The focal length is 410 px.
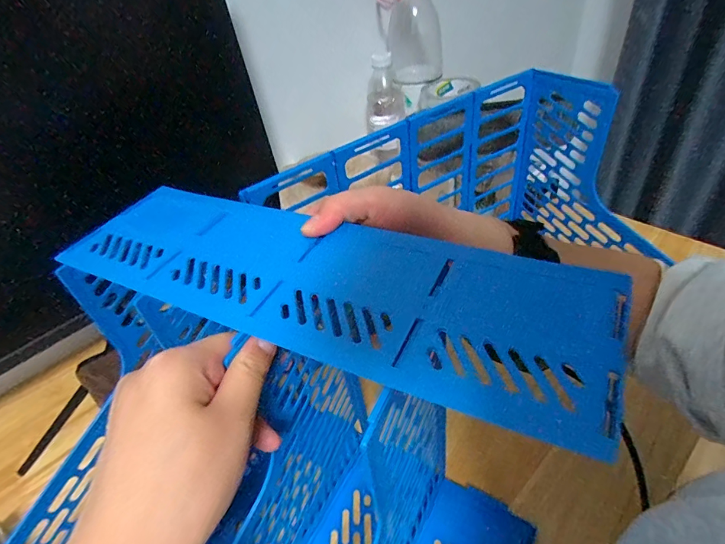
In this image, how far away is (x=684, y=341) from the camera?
250 millimetres

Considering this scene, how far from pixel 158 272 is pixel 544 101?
0.383m

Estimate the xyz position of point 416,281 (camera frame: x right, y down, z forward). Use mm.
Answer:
(27, 5, 212)

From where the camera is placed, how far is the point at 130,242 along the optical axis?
0.899 ft

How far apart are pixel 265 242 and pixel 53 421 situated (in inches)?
16.26

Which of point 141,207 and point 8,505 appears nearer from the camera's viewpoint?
point 141,207

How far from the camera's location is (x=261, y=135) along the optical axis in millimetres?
503

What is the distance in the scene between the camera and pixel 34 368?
1.769 feet

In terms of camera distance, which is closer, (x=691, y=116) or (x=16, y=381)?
(x=16, y=381)

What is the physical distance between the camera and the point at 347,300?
20.9 centimetres

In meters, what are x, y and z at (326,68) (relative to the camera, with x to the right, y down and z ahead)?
(-0.065, -0.369, 0.752)

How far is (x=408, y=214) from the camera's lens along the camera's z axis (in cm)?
25.7

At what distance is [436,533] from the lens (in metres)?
0.347

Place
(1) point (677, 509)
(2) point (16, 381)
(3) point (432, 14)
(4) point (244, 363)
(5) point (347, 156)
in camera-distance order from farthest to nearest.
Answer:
(3) point (432, 14) → (2) point (16, 381) → (5) point (347, 156) → (1) point (677, 509) → (4) point (244, 363)

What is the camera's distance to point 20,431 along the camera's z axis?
1.561 feet

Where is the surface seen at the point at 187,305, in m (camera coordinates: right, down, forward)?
(-0.094, 0.018, 0.221)

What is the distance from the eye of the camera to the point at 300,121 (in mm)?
831

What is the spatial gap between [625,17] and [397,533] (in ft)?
2.610

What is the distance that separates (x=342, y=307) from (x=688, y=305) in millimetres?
222

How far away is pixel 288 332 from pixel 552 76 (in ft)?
1.190

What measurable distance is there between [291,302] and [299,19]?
2.106ft

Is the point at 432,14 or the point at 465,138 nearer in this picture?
the point at 465,138

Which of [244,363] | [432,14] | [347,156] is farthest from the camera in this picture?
[432,14]
